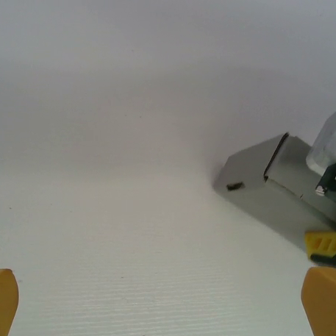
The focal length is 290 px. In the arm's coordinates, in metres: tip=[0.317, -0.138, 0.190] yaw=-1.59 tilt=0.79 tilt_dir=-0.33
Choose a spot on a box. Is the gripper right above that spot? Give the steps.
Box: pixel (267, 181)
Spot straight below the gripper: (100, 268)
Offset right in the picture ≈ 0.109 m
Offset up in the picture ≈ 0.064 m
Picture right, in the arm's axes = (cos(yaw), sin(yaw)) = (cos(-1.59), sin(-1.59)) = (-0.019, -1.000)
Picture up, in the arm's axes = (-sin(yaw), cos(yaw)) = (1.000, -0.019)
Move = offset right × picture right + offset up × picture up = 0.109 × (-0.019, -1.000) + 0.064 × (1.000, -0.019) = (0.062, -0.110) m
New position = tip + move = (0.317, -0.138) + (0.062, -0.110) = (0.379, -0.248) m
Distance to move = √(0.062² + (-0.110)²) = 0.126 m
Lined up (within 0.02 m)? 0.126 ≥ 0.02, so no
